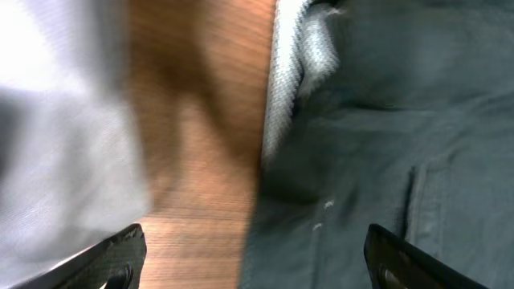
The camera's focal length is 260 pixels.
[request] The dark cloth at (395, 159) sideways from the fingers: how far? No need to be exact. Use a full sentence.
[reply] The arm's lateral step to align the jaws with the dark cloth at (395, 159) is 8cm right.
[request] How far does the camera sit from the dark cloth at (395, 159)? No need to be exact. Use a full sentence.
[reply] The dark cloth at (395, 159) appears at a camera distance of 15cm.
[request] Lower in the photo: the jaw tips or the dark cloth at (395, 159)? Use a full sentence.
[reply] The jaw tips are lower in the photo.
